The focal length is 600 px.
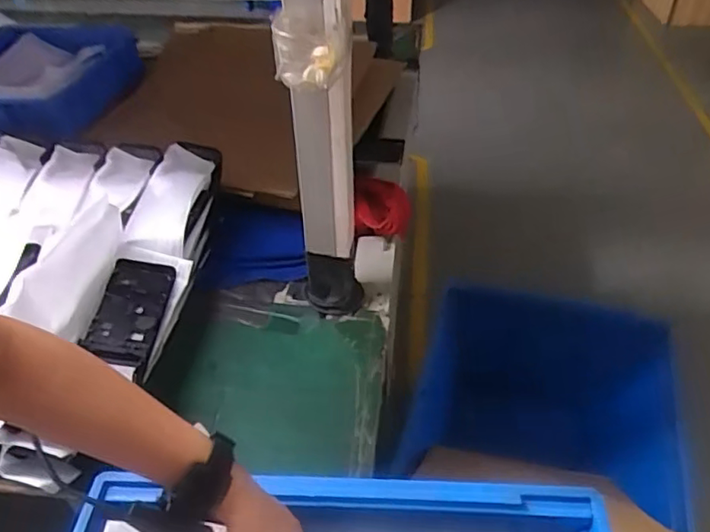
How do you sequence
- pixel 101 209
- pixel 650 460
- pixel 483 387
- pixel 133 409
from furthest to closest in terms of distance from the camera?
1. pixel 483 387
2. pixel 650 460
3. pixel 101 209
4. pixel 133 409

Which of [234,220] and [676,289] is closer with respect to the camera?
[234,220]

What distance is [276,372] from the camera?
805mm

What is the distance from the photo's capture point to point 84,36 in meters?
1.418

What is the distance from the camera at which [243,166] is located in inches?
54.34

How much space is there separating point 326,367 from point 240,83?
2.462 ft

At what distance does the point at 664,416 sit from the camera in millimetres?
1370

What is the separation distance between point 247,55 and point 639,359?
1.112 m

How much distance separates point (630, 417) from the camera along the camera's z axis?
142.4cm

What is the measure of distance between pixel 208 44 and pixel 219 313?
77.4 centimetres

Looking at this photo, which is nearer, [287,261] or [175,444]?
[175,444]

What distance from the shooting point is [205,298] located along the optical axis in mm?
882

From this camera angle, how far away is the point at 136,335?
0.725 meters

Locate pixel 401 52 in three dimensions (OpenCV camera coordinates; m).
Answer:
(0.125, -0.578, 1.622)

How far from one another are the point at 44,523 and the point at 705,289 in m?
2.231

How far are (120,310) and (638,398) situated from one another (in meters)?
1.185

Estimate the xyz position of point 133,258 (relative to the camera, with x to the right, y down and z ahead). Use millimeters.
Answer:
(-301, -10, 817)

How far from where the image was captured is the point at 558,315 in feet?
4.593

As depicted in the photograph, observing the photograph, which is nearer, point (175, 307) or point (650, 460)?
point (175, 307)

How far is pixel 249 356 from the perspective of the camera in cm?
82.1

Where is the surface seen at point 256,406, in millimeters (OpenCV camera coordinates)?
(-127, 182, 779)

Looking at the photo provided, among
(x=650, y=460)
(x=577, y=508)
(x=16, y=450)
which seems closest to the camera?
(x=577, y=508)

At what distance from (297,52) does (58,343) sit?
351 mm
